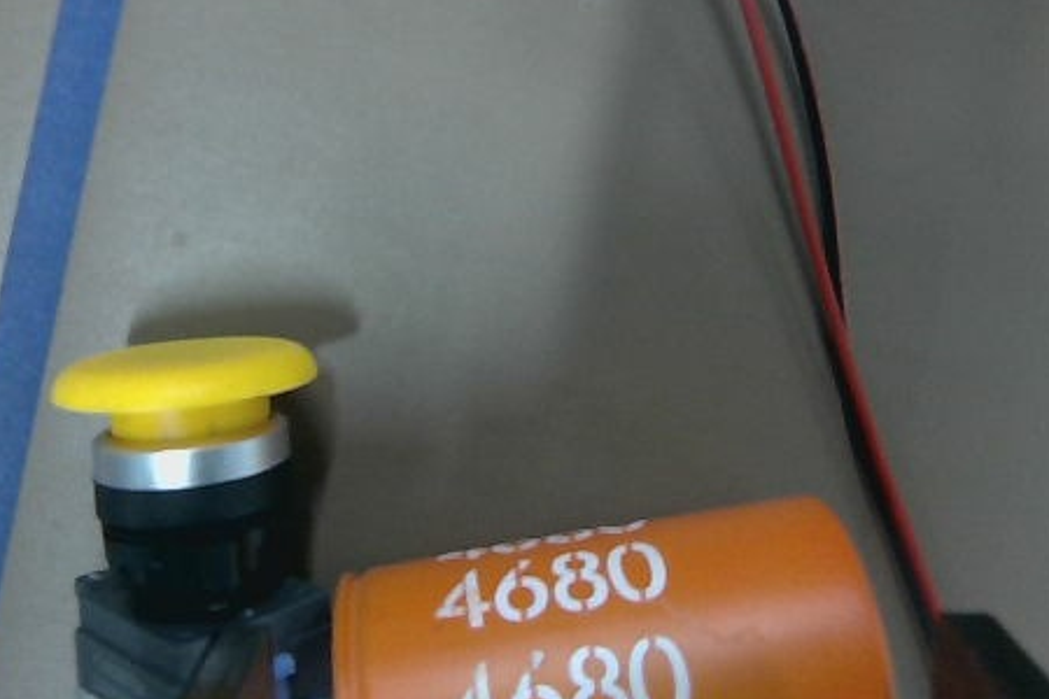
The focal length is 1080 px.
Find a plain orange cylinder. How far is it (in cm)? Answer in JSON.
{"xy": [693, 662], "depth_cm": 15.5}
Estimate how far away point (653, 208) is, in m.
0.194
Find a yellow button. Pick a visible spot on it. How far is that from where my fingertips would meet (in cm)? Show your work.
Where the fingertips would meet: at (593, 645), depth ≈ 16.0 cm
Yellow button: at (185, 392), depth ≈ 15.2 cm
Forward = object depth - fingertip depth = 15.2 - 16.0 = -0.8 cm
Right of the fingertips ≈ -5.8 cm
Down from the fingertips ≈ -3.9 cm
Straight-line distance = sqrt(forward^2 + right^2 + down^2) = sqrt((-0.8)^2 + (-5.8)^2 + (-3.9)^2) = 7.0 cm
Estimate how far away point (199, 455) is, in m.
0.156
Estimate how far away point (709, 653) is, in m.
0.155
